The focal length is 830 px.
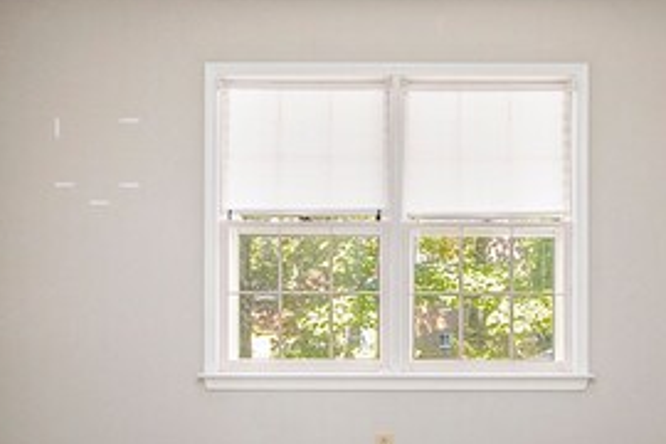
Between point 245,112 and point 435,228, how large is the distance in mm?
1081

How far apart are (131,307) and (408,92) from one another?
5.55 ft

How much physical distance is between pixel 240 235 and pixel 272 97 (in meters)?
0.69

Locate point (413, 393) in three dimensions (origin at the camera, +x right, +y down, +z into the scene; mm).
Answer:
(391, 833, 3954)

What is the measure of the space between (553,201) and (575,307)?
53 cm

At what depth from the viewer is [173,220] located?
13.4 ft

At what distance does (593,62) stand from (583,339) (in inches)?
52.4

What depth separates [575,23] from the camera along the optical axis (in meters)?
4.06

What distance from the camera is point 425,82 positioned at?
4110 mm

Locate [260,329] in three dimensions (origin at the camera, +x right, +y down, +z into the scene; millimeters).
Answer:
(-354, 536, 4114)

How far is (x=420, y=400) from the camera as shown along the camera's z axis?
395 cm

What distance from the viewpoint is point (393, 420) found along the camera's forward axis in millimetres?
3946

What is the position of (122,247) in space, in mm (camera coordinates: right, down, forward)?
(-1006, 136, 4105)

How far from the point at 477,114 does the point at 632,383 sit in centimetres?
151

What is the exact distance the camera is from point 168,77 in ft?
13.6

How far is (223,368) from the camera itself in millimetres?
4059

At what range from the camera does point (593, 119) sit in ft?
13.2

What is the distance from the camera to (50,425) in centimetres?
405
